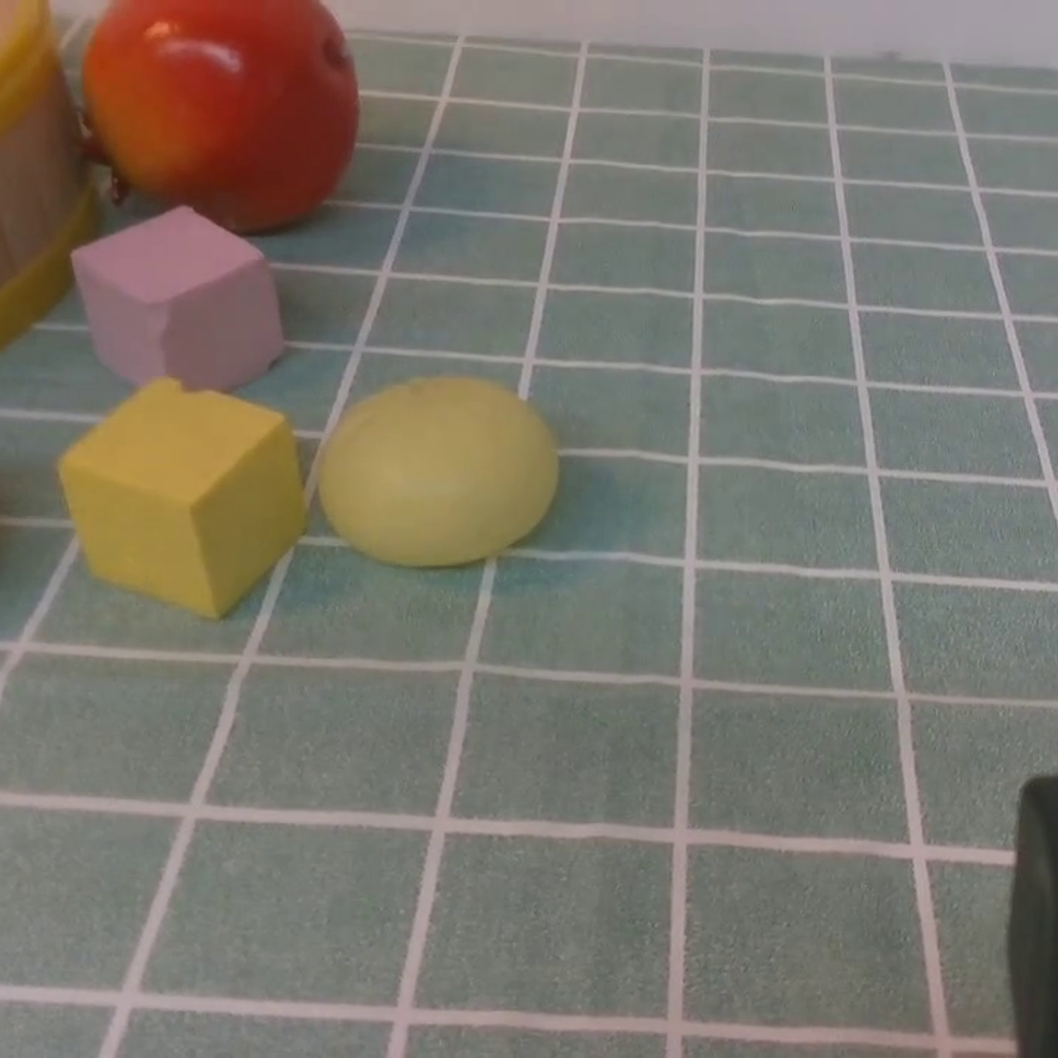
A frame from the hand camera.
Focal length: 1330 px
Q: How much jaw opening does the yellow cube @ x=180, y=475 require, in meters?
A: 0.054 meters
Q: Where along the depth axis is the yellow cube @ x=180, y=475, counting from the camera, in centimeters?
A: 28.6 centimeters
